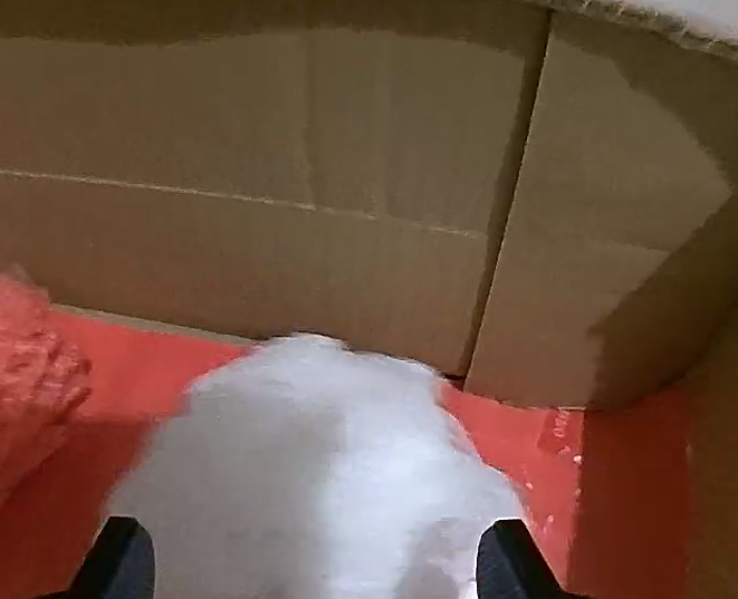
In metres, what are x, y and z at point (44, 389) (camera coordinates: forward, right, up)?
(0.178, -0.091, -0.025)

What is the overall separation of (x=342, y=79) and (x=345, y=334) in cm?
9.3

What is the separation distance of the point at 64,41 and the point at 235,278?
88 mm

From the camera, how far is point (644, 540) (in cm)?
18.0

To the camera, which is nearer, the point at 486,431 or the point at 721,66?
the point at 721,66

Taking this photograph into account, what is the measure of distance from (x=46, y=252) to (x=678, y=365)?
7.99 inches

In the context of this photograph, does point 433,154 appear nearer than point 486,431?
Yes

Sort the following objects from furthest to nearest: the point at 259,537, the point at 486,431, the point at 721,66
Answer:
the point at 486,431
the point at 259,537
the point at 721,66

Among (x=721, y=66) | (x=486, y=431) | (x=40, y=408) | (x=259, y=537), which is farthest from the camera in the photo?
(x=486, y=431)

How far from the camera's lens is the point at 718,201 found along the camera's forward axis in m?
0.142

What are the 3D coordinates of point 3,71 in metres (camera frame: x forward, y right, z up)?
(0.152, -0.092, 0.060)

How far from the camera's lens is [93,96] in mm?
156

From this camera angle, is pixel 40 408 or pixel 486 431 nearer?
pixel 40 408

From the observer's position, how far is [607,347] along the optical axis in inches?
7.56

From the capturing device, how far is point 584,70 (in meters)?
0.128

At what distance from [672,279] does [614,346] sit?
0.105ft

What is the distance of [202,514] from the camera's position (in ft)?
0.467

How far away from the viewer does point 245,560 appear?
0.137 meters

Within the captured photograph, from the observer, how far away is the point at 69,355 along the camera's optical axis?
187mm

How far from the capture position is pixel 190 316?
0.742ft

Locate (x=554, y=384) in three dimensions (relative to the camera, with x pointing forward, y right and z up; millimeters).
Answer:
(211, 59, -26)

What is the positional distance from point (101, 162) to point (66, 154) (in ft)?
0.036

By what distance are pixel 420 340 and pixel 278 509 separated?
0.278 ft
